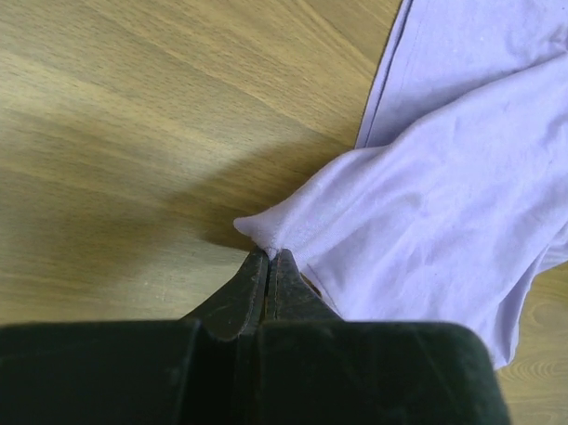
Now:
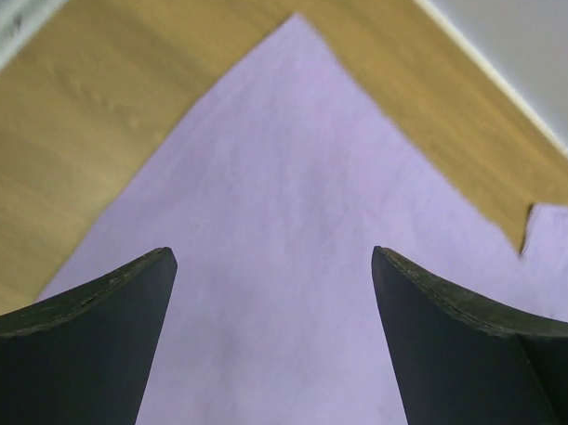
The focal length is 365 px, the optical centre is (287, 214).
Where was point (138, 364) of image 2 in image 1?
on the gripper
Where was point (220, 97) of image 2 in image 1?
out of view
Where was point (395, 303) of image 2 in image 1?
on the gripper
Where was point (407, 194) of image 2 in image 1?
out of view
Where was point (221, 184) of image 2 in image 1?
out of view
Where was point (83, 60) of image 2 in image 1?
out of view
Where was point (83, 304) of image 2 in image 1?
on the gripper
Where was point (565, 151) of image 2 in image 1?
out of view
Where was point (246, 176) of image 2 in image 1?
out of view
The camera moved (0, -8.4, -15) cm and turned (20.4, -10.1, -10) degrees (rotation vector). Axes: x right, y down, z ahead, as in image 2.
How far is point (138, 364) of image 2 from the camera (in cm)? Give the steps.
In image 1: it moves with the camera, so can't triangulate
Depth by eye: about 11.6 cm
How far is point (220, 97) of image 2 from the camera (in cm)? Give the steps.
In image 1: out of view, so can't triangulate
Depth by eye: about 32.6 cm
